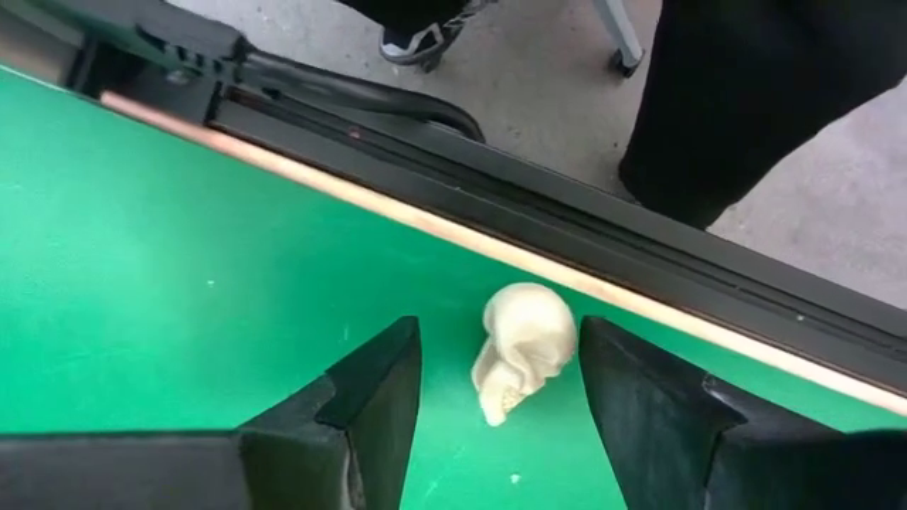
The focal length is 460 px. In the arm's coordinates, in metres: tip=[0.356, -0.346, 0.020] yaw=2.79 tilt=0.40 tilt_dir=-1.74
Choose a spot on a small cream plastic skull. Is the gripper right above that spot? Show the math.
Small cream plastic skull: pixel (527, 342)
Spot straight below the gripper: (500, 339)
Offset right in the picture ≈ 0.005 m
Offset up in the picture ≈ 0.001 m
Picture right, in the arm's axes = (cos(yaw), sin(yaw)) = (cos(2.79), sin(2.79)) = (-0.939, 0.344)
Picture up, in the arm's axes = (-sin(yaw), cos(yaw)) = (-0.344, -0.939)
Move = offset right × picture right + offset up × picture up = 0.005 × (-0.939, 0.344) + 0.001 × (-0.344, -0.939) = (-0.005, 0.001) m
Target = tip + move = (0.356, -0.346) + (-0.005, 0.001) = (0.351, -0.345) m
Distance to move = √((-0.005)² + 0.001²) = 0.005 m
Lined up (within 0.02 m)? 0.005 < 0.02, so yes
